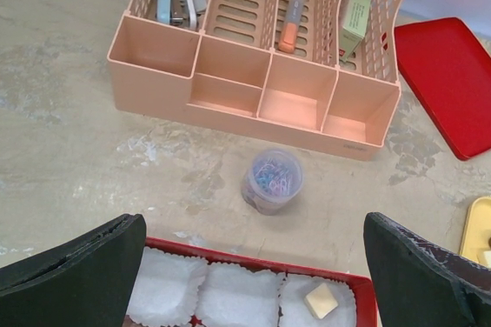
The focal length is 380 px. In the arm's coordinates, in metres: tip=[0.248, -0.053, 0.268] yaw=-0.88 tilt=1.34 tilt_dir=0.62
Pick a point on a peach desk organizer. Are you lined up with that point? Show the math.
Peach desk organizer: pixel (209, 76)
Where the gripper would land, going straight down: (199, 301)
Error right in the image ≈ -0.013 m, after correcting for the viewing angle (in raw pixels, the point is right of the landing spot)
Error up in the image ≈ 0.229 m
Image right, in the arm's axes = (cos(yaw), sin(yaw)) = (cos(-0.88), sin(-0.88)) = (0.637, -0.771)
Image up, in the arm's axes = (-sin(yaw), cos(yaw)) = (0.771, 0.637)
Move = error right × image right + error up × image up = -0.013 × (0.637, -0.771) + 0.229 × (0.771, 0.637) = (0.168, 0.156) m
Target = tip + move = (0.248, -0.053) + (0.168, 0.156) = (0.416, 0.103) m
Length of the move = √(0.168² + 0.156²) = 0.229 m
Lined up (within 0.02 m)? 0.229 ≥ 0.02, so no
